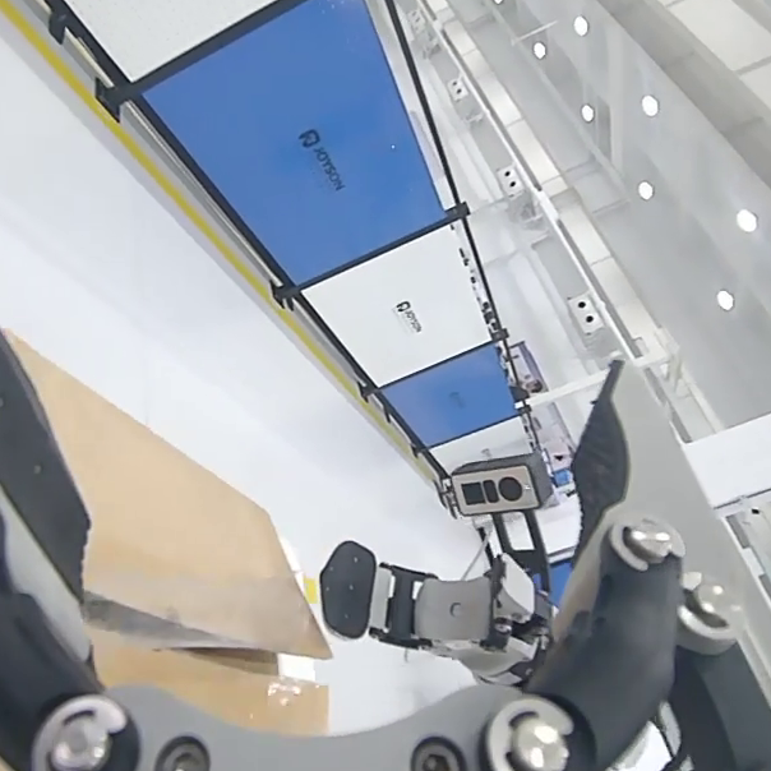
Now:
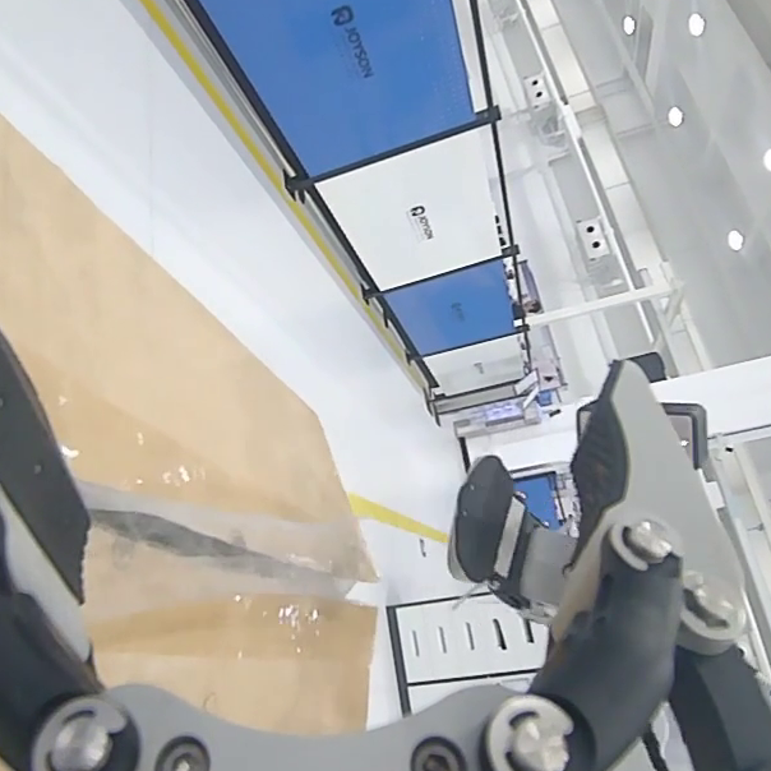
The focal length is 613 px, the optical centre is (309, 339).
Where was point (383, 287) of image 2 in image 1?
[380, 383]
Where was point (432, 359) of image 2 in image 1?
[438, 450]
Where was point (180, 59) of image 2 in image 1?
[165, 190]
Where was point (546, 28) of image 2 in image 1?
[511, 124]
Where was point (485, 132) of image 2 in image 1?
[457, 226]
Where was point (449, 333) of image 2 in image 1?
[452, 422]
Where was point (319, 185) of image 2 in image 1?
[306, 292]
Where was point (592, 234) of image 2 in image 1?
[584, 309]
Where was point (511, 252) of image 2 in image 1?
[500, 336]
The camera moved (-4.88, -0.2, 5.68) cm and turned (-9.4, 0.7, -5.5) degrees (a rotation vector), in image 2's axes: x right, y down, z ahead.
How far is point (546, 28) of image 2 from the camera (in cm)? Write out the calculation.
In image 1: (511, 124)
Lens distortion: small
Corrected for the turn = (511, 124) rotated by (9.4, -0.7, 5.5) degrees = (543, 27)
Parallax in x = 543 - 546 = -3 px, too small to triangulate
Depth ≈ 654.1 cm
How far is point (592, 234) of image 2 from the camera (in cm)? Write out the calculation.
In image 1: (584, 309)
Lens distortion: small
Corrected for the turn = (584, 309) rotated by (9.4, -0.7, 5.5) degrees = (586, 234)
Parallax in x = 586 - 592 = -6 px, too small to triangulate
Depth ≈ 637.6 cm
